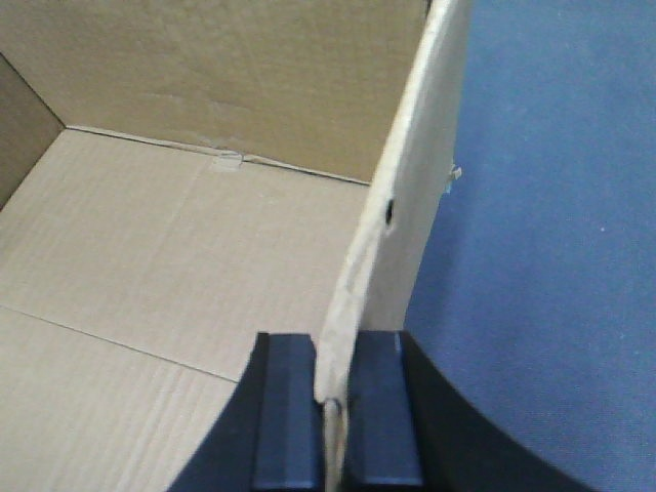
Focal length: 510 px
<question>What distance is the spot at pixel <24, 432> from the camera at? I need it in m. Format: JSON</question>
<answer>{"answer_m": 0.286}</answer>
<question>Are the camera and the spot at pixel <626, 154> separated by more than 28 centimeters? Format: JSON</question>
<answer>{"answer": true}</answer>
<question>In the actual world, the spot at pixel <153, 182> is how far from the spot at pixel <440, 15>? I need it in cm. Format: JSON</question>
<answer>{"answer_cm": 28.5}</answer>
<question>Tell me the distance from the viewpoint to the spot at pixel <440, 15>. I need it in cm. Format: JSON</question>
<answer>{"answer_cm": 12.3}</answer>
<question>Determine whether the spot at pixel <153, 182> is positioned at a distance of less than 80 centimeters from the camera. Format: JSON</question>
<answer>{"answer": true}</answer>
